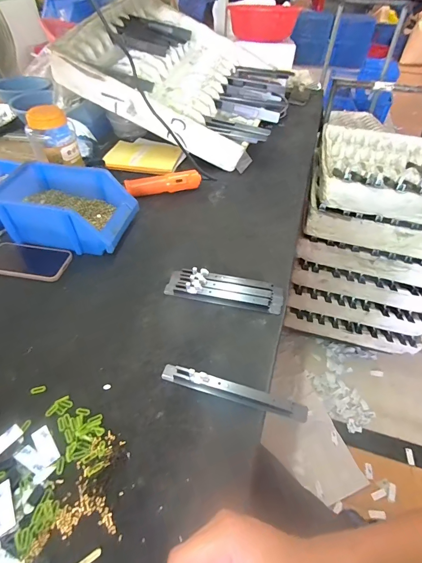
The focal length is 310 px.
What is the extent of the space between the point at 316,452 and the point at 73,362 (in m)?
0.901

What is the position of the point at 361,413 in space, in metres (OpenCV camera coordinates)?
(0.537, 0.471, 1.142)

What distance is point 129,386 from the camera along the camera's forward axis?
455 mm

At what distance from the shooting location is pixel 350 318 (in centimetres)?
112.0

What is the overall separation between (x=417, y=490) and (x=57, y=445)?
1.096 m

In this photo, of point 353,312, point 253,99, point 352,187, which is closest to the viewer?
point 352,187

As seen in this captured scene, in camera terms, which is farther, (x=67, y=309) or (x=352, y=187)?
(x=352, y=187)

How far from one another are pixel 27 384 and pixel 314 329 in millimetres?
962

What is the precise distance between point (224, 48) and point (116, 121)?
0.438 m

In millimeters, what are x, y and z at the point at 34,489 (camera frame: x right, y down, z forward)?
(-207, 243, 367)

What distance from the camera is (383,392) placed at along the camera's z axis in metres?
1.189

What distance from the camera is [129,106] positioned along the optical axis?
78.0 cm

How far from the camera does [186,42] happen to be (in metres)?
0.946

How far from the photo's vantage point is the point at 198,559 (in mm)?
232

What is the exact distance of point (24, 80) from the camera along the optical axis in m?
1.107

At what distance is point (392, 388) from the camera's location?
1.198 meters

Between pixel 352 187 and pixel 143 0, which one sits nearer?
pixel 352 187

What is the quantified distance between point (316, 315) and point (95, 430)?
0.911 metres

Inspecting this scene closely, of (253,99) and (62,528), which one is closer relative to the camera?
(62,528)

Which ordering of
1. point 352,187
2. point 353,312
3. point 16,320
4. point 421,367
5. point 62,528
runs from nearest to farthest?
point 62,528 → point 16,320 → point 352,187 → point 353,312 → point 421,367

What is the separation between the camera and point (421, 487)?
3.238ft

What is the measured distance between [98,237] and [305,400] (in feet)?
3.117

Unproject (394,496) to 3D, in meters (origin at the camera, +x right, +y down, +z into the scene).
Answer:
(0.556, 0.651, 0.976)
